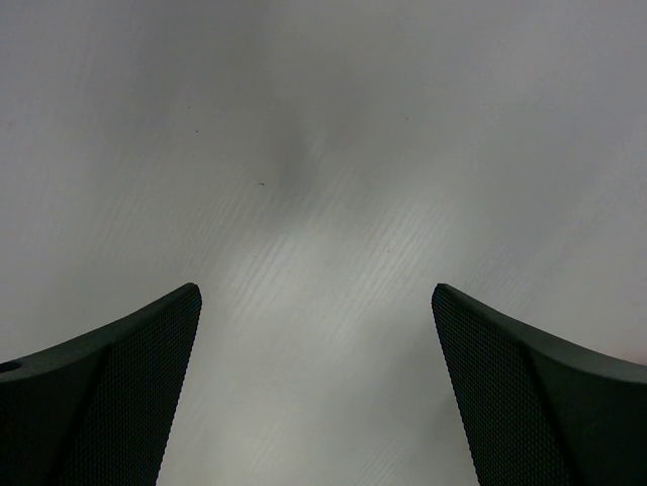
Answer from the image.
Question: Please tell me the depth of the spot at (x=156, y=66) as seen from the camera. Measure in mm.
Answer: 182

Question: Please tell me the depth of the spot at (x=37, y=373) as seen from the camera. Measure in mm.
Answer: 70

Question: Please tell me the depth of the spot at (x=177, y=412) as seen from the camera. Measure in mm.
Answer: 252

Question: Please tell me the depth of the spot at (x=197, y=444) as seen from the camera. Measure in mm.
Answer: 263

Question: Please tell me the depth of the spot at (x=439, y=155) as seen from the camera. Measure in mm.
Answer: 215

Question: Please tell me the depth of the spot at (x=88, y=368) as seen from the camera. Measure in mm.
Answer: 80

